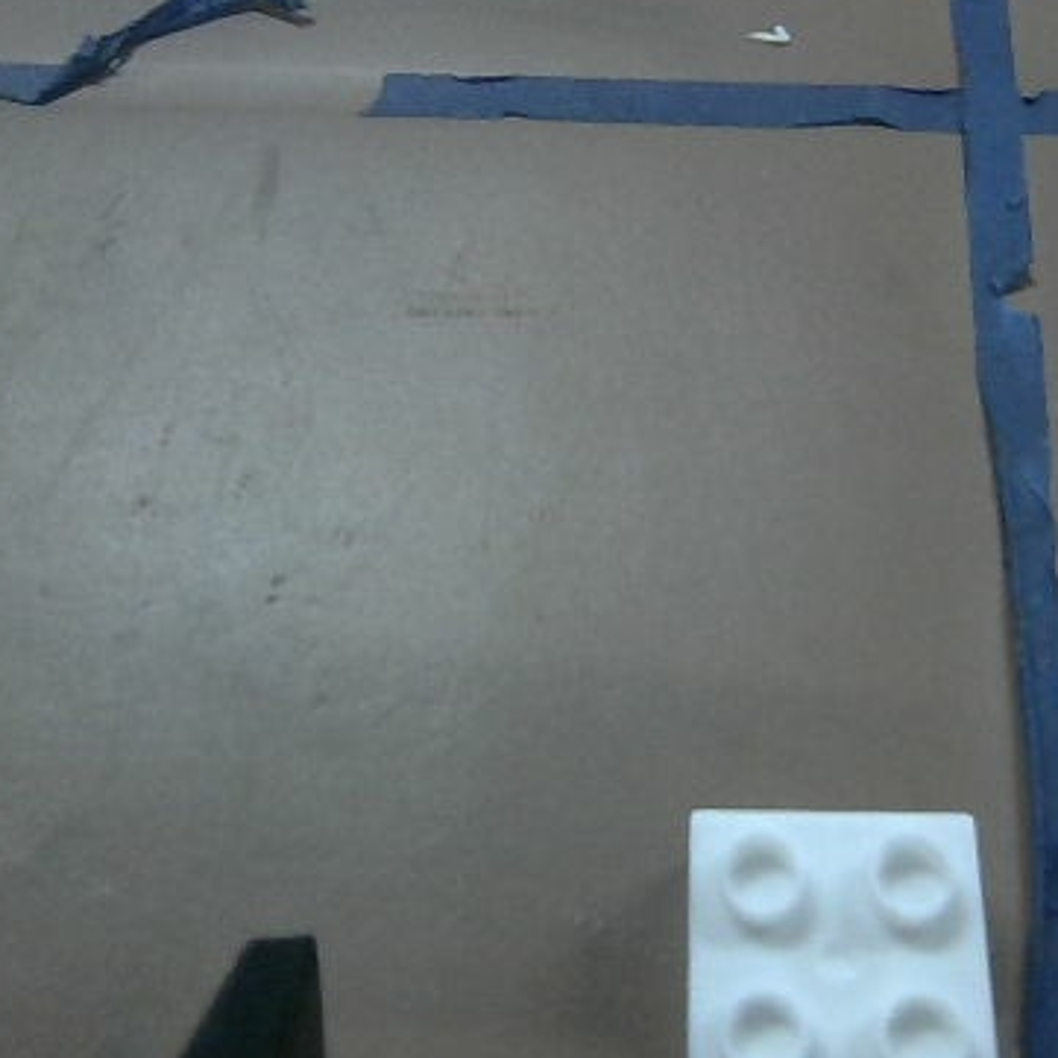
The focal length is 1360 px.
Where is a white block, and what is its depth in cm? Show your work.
Location: (839, 980)
Edge pixels: (690, 975), (989, 975)
Apparent size = 989 - 690 = 299 px
Physical size: about 3.1 cm
Distance = focal length * physical size / apparent size = 1360 * 3.1 / 299 = 14.1 cm
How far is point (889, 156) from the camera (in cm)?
22.7
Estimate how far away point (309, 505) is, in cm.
19.9
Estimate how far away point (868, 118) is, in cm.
23.0
